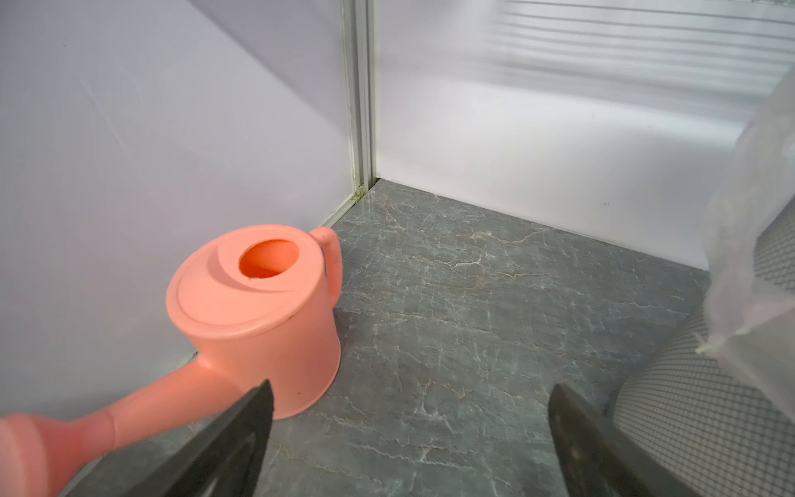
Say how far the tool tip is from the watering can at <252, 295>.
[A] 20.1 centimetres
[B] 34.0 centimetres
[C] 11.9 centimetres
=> C
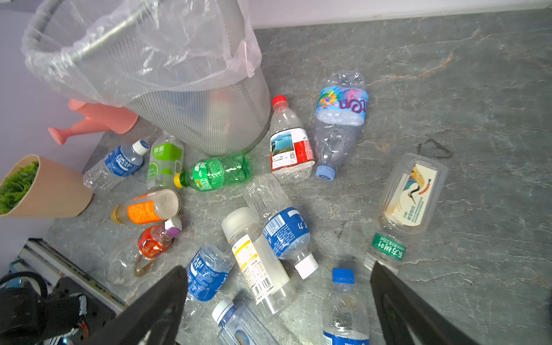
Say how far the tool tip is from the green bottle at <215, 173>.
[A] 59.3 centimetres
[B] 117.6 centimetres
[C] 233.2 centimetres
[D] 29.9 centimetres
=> D
